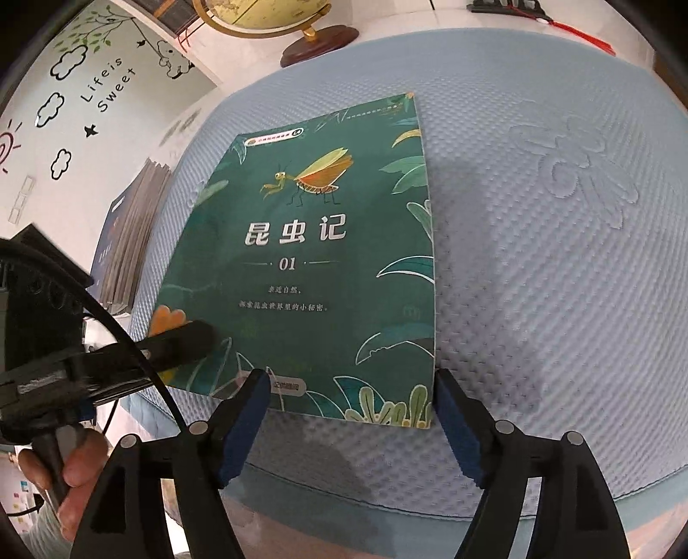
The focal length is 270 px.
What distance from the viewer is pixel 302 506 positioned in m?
0.12

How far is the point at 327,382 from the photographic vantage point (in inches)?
4.73

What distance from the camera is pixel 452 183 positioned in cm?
12.9

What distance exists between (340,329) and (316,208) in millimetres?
74

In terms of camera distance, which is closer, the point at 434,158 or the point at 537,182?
the point at 537,182

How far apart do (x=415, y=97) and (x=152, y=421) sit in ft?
1.22

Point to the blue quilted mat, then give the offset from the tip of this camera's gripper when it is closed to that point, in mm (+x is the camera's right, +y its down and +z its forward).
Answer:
(560, 257), offset (104, -59, -31)

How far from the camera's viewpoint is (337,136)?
16.6 centimetres

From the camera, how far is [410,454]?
109mm

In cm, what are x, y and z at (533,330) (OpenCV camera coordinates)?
(8.5, 1.2, 9.8)

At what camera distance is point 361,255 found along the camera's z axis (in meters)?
0.13

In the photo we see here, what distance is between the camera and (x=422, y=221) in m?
0.12

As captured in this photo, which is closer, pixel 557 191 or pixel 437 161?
pixel 557 191

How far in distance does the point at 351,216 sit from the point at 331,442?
12.1cm

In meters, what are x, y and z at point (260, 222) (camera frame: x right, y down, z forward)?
(-0.055, -0.052, 0.159)

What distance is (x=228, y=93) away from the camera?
345mm

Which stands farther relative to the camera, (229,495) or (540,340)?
(229,495)

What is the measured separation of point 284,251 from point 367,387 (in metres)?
0.09
